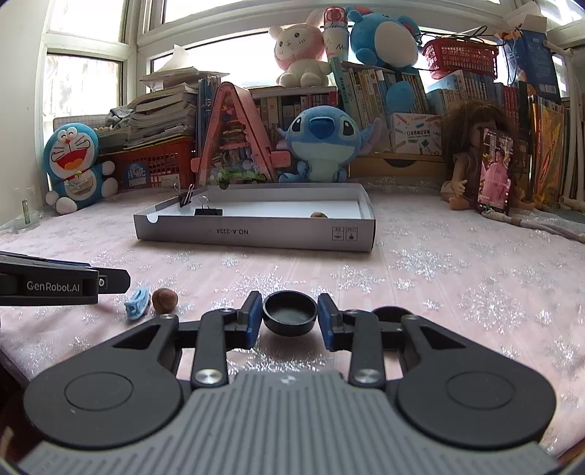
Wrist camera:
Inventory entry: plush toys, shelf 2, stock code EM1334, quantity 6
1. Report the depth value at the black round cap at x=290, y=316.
15.1 centimeters, roughly.
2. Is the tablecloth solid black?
No, it's pale with a small pattern.
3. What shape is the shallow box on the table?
Rectangular.
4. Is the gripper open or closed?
Open, with its fingertips apart.
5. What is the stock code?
The stock code is EM1334.
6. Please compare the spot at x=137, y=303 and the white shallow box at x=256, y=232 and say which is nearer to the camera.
It's the spot at x=137, y=303.
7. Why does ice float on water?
Ice floats because it is less dense than liquid water.
